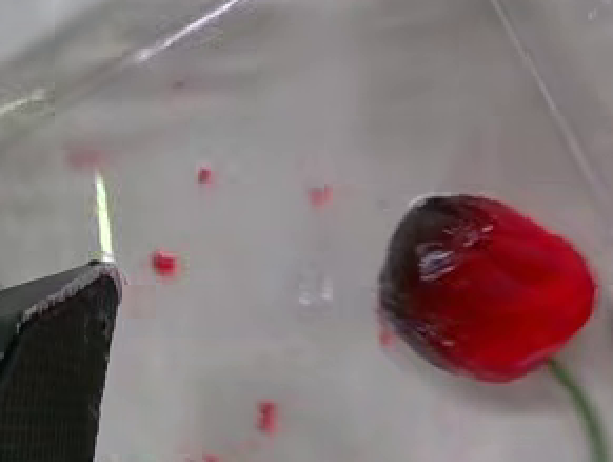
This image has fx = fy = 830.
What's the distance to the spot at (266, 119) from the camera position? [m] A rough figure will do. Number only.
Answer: 0.15
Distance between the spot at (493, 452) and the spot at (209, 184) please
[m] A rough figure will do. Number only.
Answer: 0.07
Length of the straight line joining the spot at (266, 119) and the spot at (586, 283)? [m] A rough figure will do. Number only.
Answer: 0.06
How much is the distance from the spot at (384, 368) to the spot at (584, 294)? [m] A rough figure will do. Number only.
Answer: 0.04
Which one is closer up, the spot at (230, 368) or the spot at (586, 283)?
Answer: spot at (586, 283)
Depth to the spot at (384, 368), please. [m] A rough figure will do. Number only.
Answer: 0.15
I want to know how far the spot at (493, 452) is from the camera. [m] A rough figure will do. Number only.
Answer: 0.15
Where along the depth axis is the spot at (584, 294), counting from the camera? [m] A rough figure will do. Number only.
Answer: 0.13
